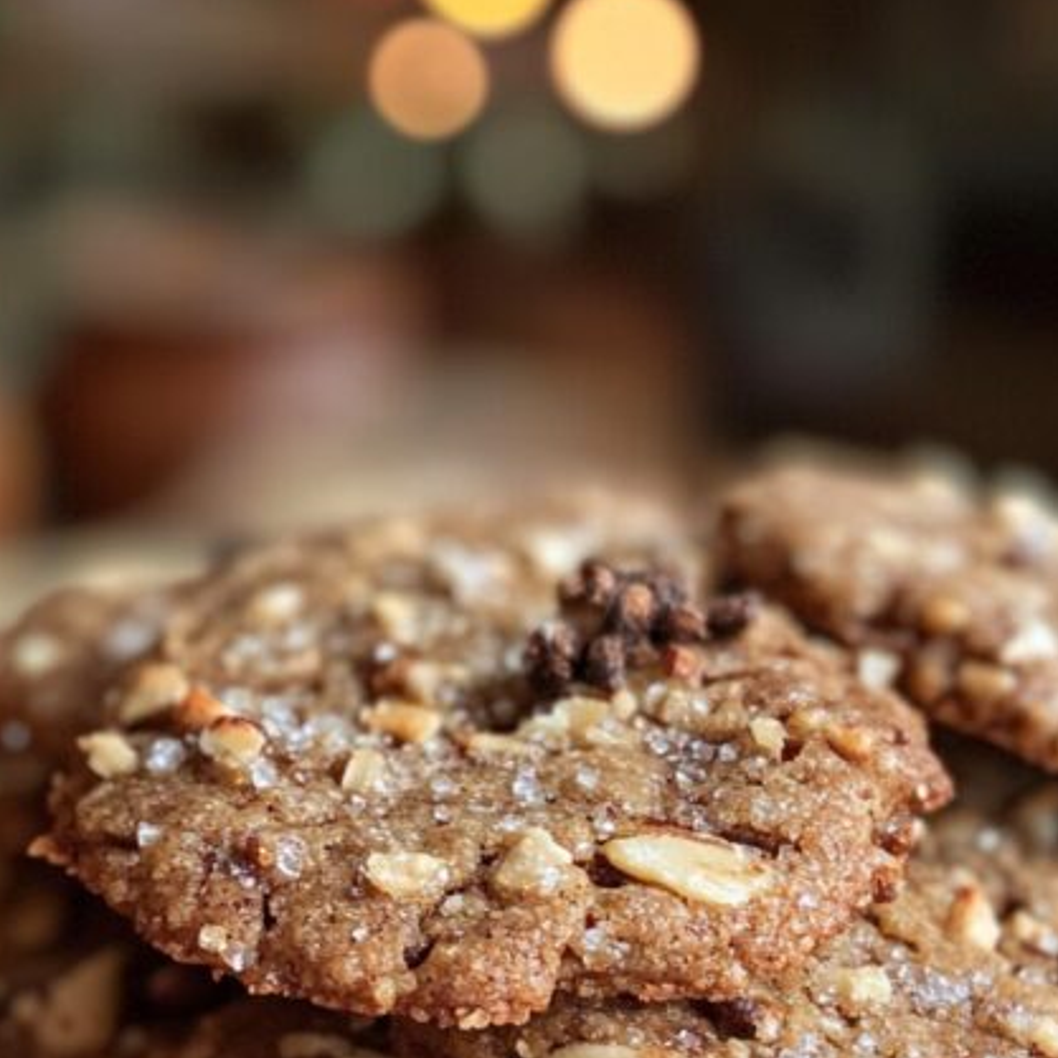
If you measured the chunky spiced cookie at (493, 777) with a tape, what would you get along its longest side? roughly 7.3 cm
camera to the chunky spiced cookie at (493, 777) distance pls roughly 26.9 cm
